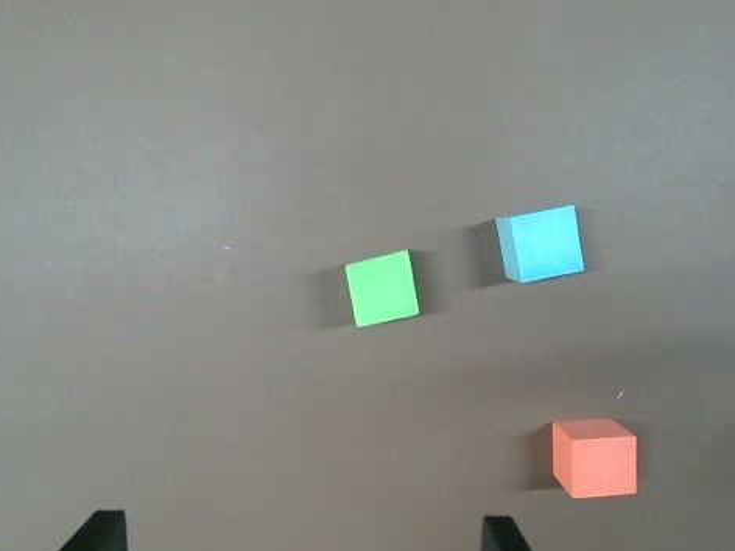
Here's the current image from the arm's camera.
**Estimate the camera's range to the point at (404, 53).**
Maybe 60.7 cm.

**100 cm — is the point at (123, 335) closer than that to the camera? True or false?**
true

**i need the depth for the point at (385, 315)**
Estimated at 56.0 cm.

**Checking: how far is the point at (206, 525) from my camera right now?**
63.0 cm.

